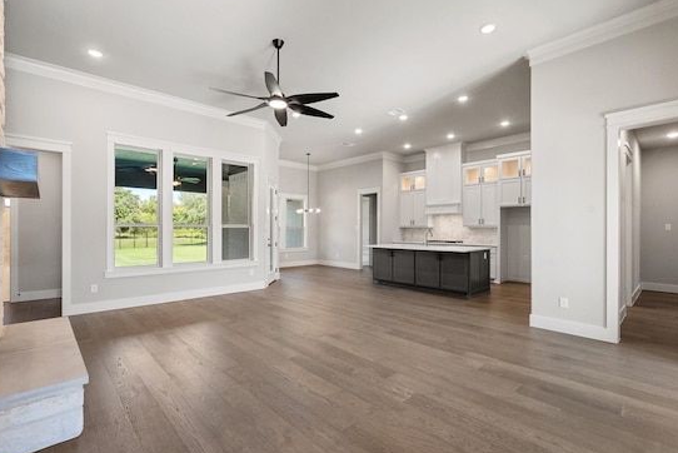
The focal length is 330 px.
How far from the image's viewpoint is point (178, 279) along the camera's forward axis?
5446 mm

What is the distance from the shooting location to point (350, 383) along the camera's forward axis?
8.25 feet

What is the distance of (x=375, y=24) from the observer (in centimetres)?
348

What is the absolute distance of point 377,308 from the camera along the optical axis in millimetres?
4909

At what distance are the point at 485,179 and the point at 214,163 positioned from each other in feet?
19.1

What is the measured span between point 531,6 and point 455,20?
0.67 m

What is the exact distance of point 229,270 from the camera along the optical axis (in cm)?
606

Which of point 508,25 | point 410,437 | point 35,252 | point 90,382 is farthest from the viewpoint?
point 35,252

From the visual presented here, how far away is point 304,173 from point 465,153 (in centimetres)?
493

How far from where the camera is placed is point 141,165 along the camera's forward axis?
535 cm

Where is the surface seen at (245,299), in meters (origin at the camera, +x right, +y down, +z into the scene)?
(-1.54, 1.22, 5.48)

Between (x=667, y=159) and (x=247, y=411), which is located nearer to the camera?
(x=247, y=411)

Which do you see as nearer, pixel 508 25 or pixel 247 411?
pixel 247 411

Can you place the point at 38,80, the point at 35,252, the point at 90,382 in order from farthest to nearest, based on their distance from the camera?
the point at 35,252 > the point at 38,80 > the point at 90,382

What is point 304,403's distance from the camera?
2.23m

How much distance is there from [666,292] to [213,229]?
27.6ft

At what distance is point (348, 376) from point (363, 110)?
4706 mm

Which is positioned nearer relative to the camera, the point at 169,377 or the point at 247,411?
the point at 247,411

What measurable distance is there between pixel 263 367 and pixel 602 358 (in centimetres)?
306

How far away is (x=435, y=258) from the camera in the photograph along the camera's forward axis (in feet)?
19.8

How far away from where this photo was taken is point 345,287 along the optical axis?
266 inches

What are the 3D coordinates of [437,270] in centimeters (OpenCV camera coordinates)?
(180, 82, 603)

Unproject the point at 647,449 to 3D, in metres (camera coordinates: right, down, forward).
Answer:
(1.65, 1.20, 1.73)
